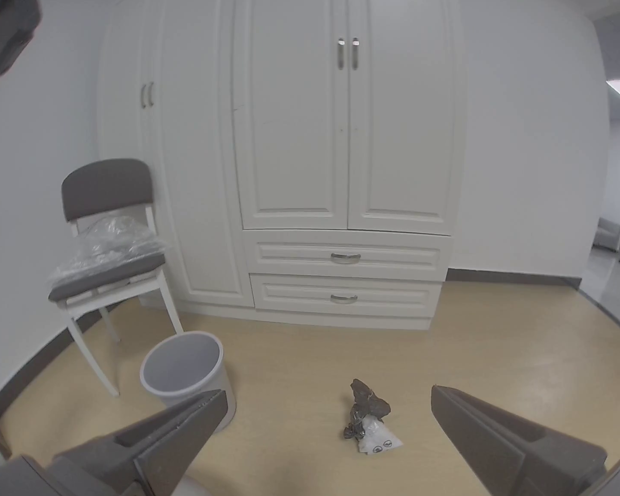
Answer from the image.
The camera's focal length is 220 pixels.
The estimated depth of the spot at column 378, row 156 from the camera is 70 cm.
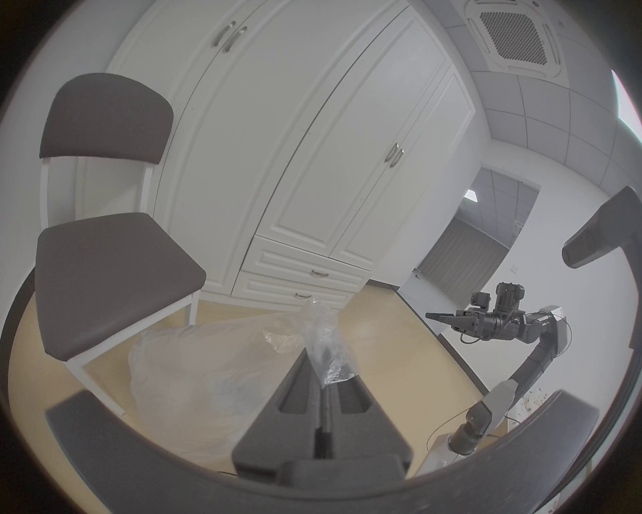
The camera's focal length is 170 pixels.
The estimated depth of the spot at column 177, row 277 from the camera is 32 cm.
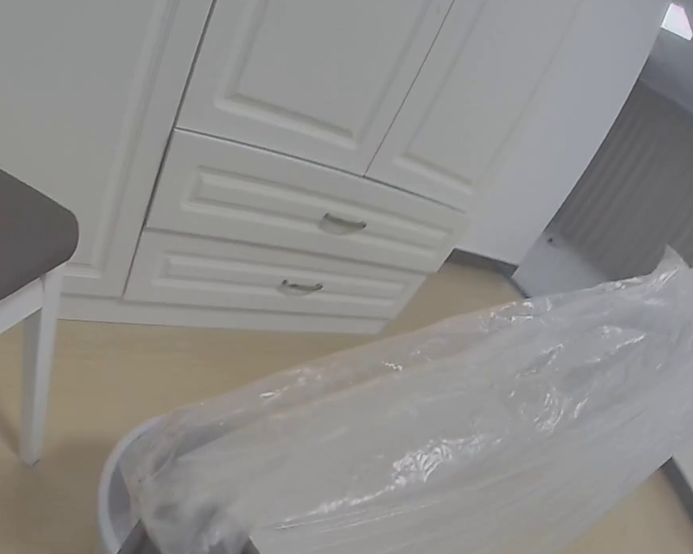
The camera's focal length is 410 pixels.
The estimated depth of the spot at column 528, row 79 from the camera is 91 cm.
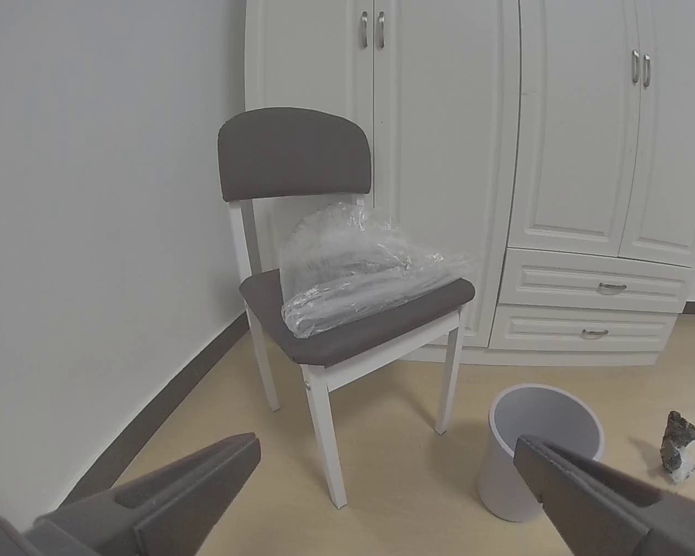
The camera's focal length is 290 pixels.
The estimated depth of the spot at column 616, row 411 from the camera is 61 cm.
